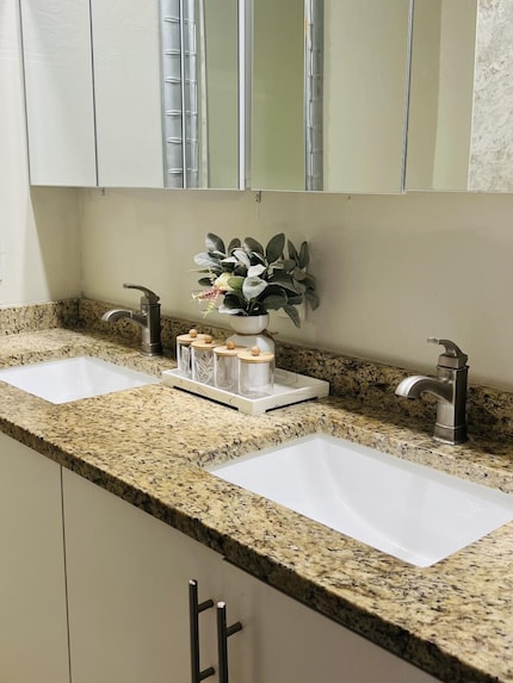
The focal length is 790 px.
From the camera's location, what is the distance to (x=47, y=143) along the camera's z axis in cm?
207

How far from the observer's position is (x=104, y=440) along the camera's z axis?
52.2 inches

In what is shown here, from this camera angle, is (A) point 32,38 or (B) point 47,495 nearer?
(B) point 47,495

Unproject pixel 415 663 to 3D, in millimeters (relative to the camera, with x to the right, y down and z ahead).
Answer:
(153, 309, 777)

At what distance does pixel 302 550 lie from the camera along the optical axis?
3.08 ft

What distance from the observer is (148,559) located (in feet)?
3.77

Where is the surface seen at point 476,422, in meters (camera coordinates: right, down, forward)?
(0.37, 0.14, 1.36)

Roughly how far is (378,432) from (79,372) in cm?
94

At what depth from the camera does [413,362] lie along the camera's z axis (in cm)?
149

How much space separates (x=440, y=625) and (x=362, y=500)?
22.2 inches

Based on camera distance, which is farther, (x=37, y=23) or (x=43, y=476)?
(x=37, y=23)

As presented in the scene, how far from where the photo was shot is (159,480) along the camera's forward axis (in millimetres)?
1143

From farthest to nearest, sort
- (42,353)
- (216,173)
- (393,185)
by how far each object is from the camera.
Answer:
1. (42,353)
2. (216,173)
3. (393,185)

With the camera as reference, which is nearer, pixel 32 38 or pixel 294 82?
pixel 294 82

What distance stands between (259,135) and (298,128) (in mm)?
100

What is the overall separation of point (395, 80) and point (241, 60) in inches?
13.8

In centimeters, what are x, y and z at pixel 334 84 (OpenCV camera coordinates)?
(13, -42, 129)

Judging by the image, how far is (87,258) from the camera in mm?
2323

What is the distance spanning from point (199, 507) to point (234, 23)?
0.88m

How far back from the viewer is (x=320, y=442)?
143cm

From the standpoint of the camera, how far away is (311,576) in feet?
2.88

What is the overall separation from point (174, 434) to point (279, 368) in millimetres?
413

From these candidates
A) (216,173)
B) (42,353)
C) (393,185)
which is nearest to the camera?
(393,185)
